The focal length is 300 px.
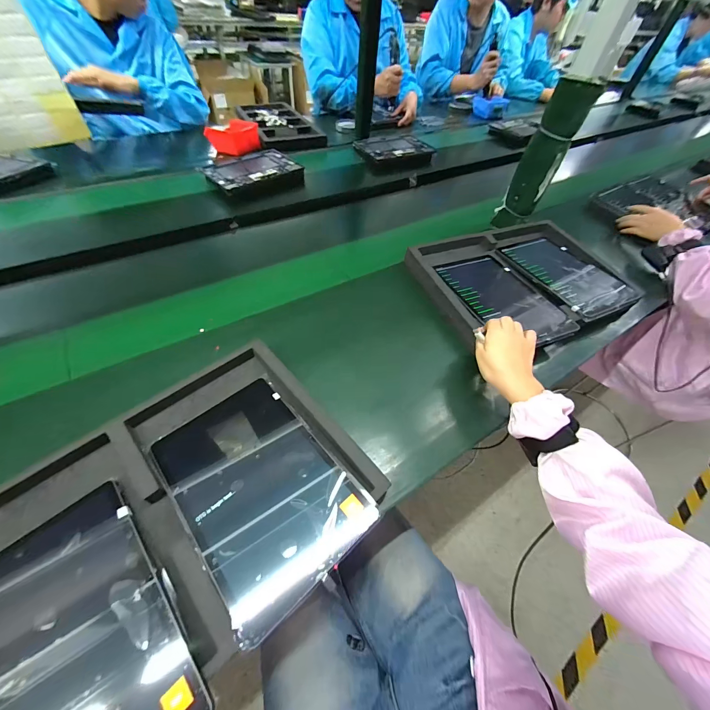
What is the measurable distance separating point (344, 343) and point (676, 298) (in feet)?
2.541

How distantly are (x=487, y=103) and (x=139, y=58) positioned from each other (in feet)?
4.503

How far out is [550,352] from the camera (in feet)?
1.991

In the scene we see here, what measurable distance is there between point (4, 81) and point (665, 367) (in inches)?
51.86

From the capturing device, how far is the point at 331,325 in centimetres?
57.5

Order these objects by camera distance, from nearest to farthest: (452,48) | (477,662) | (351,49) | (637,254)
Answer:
1. (477,662)
2. (637,254)
3. (351,49)
4. (452,48)

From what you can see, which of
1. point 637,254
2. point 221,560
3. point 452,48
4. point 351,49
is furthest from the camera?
point 452,48

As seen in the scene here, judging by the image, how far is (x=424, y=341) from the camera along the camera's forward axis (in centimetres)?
56.6

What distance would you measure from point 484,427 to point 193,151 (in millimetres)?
1380

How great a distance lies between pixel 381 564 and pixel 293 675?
7.09 inches

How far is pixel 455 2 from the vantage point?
51.34 inches

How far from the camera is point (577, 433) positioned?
0.374m

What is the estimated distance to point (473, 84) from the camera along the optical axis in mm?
1368

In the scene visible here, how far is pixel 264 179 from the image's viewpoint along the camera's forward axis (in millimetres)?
834

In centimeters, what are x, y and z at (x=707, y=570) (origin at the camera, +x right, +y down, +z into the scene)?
(30.4, 18.6, 25.7)

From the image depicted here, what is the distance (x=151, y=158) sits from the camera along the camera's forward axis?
116.9 cm

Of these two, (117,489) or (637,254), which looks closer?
(117,489)

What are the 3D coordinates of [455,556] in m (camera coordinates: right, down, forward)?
(0.332, 0.670, 0.990)

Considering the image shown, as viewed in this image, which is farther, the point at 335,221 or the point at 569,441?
the point at 335,221

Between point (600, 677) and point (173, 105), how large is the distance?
2.164 m

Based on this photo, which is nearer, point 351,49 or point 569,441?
point 569,441

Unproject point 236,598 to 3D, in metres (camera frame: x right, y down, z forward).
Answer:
(-0.116, 0.240, 0.293)

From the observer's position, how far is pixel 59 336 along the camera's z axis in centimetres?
49.2
